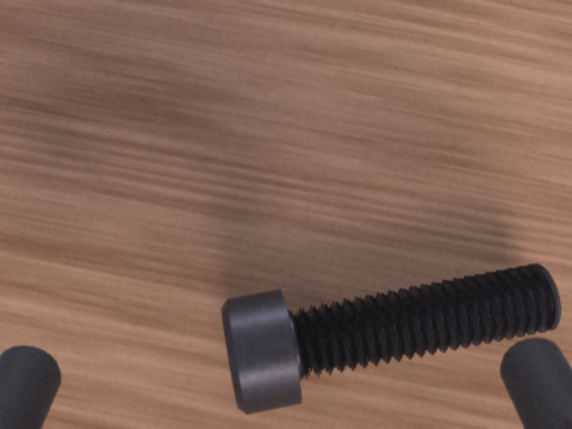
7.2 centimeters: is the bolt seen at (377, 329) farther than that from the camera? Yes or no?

Yes

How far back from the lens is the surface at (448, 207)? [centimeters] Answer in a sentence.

The depth of the surface at (448, 207) is 21.1 centimeters.

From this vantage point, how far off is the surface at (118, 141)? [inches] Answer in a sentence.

The surface at (118, 141) lies at roughly 8.4 inches from the camera.

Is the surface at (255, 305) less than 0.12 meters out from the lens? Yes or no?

No

